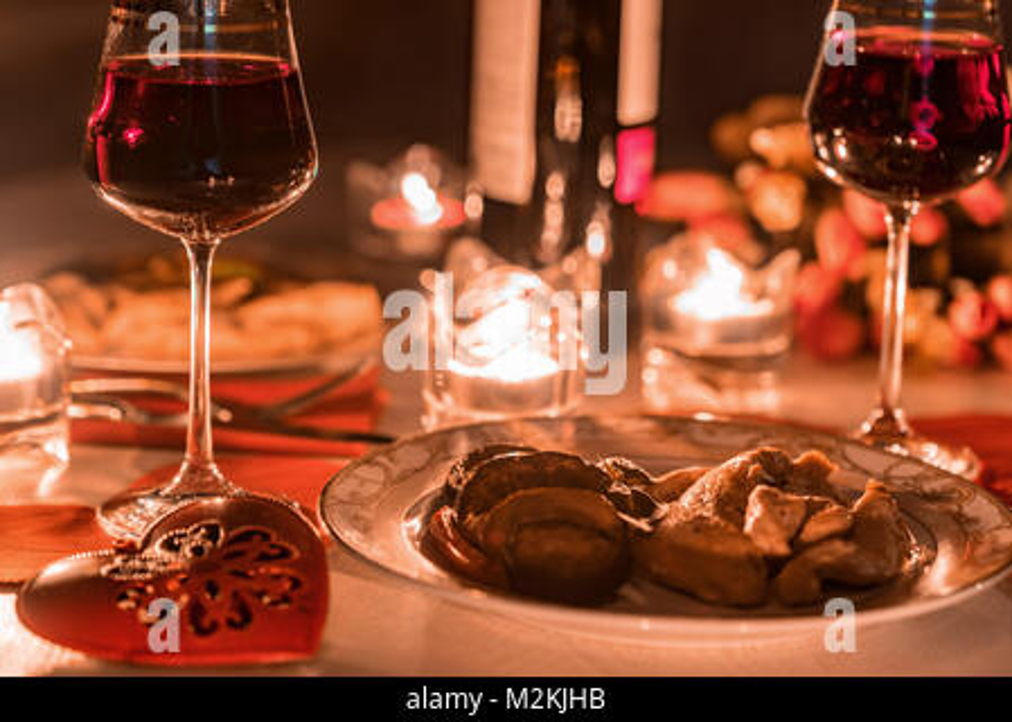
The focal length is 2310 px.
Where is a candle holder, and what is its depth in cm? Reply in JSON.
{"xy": [503, 337], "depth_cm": 100.7}
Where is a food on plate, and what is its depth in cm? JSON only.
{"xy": [663, 526], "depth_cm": 76.5}
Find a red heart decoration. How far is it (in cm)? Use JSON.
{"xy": [192, 590], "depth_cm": 75.2}
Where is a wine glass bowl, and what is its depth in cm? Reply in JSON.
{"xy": [201, 143], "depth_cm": 83.6}
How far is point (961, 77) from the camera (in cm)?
92.9
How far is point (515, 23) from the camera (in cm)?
113.2
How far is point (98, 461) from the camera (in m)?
0.976
